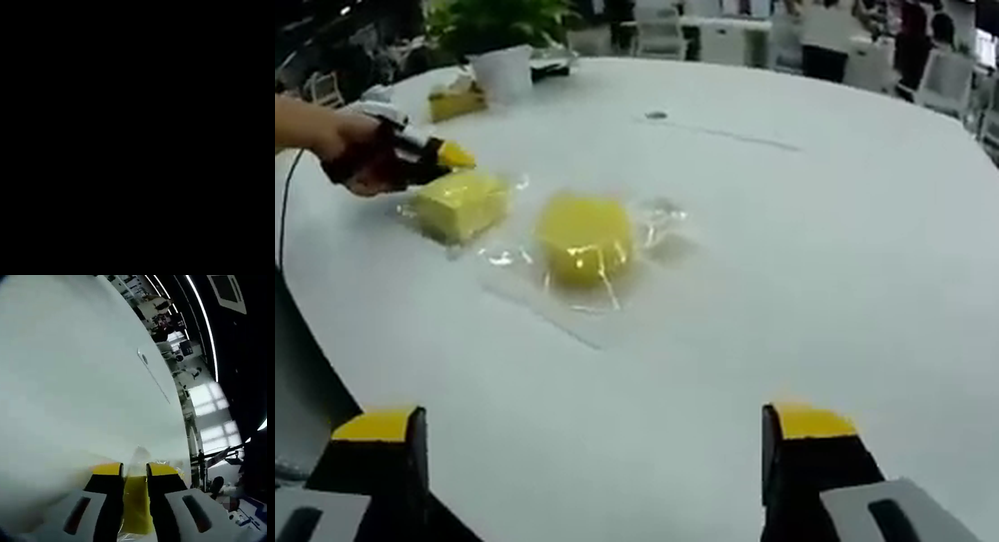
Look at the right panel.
In camera coordinates, the round block @ (x=584, y=237) has a depth of 29 cm.
Of the two, the rectangular block @ (x=458, y=203) and the white table @ (x=805, y=271), the one nearest the camera is the white table.
To fit around the round block @ (x=584, y=237), the fingers should spread 8 cm.
Taking depth into account, the white table @ (x=805, y=271) and the round block @ (x=584, y=237) are 19 cm apart.
